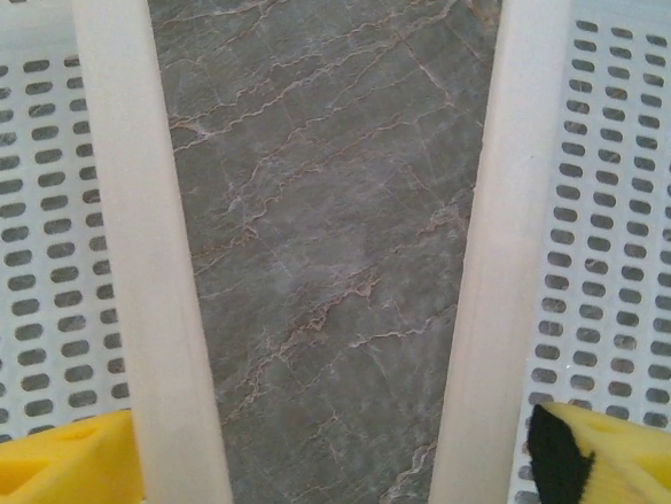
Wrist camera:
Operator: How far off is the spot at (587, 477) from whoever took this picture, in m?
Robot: I'd say 0.071 m.
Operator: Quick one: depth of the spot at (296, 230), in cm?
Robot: I'd estimate 18.1 cm.
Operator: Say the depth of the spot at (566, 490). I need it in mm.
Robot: About 78 mm from the camera.
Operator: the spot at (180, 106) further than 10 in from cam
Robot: no
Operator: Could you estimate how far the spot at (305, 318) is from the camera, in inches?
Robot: It's 7.0 in away.
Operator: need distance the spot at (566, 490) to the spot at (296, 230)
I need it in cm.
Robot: 12.8 cm
